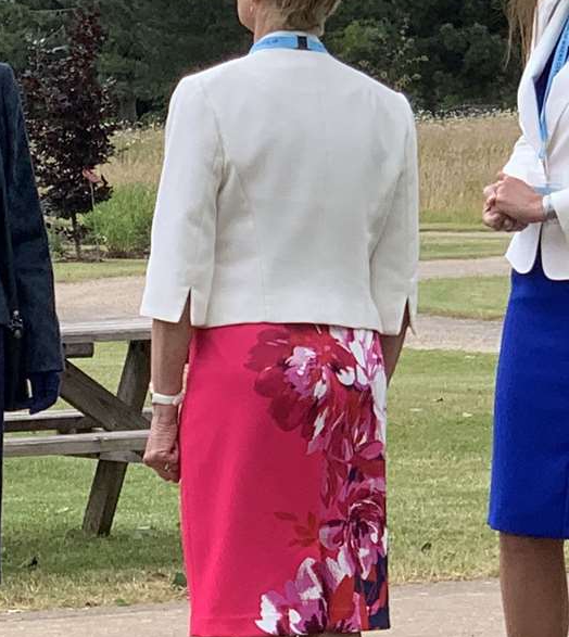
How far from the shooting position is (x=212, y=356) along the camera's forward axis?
4471mm

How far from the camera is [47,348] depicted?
555cm

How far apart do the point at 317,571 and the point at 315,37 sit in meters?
1.00

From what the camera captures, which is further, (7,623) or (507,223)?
(7,623)

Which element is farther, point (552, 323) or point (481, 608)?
point (481, 608)

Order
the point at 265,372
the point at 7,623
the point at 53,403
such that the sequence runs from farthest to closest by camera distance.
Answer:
the point at 7,623
the point at 53,403
the point at 265,372

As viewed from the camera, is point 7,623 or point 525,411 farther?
point 7,623

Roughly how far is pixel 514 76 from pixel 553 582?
179 feet

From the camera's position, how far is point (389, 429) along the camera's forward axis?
14.7 metres

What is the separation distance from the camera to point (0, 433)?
18.3 ft

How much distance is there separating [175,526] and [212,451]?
6012 millimetres

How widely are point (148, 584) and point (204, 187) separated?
170 inches

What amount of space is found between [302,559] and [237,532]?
0.13m

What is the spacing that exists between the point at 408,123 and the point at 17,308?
4.13 ft

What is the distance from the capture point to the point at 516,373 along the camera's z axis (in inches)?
205

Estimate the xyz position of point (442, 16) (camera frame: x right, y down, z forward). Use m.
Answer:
(3.87, -7.41, 60.03)

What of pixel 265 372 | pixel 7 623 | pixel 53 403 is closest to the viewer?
pixel 265 372

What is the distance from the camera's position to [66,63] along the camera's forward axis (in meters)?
37.1

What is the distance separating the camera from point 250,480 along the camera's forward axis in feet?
14.6

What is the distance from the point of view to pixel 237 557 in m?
4.44

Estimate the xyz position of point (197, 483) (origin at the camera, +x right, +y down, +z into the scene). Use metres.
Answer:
(-0.16, 0.31, 4.49)

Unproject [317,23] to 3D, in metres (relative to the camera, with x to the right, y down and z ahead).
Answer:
(0.06, -0.56, 4.58)

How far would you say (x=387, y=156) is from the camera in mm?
4588
